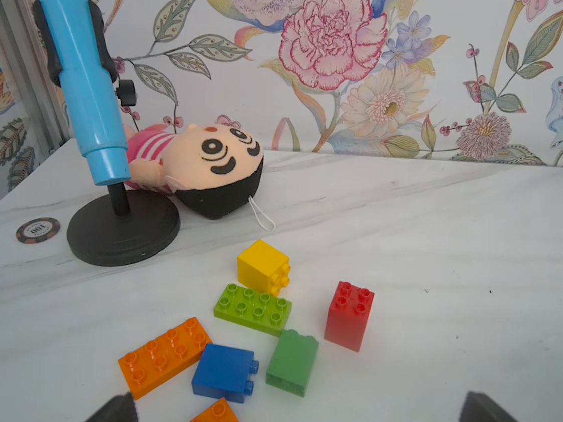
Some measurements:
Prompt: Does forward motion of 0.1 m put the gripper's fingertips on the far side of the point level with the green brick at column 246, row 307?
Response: no

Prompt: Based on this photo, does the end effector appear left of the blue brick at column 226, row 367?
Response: no

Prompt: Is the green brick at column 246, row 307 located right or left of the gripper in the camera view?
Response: left

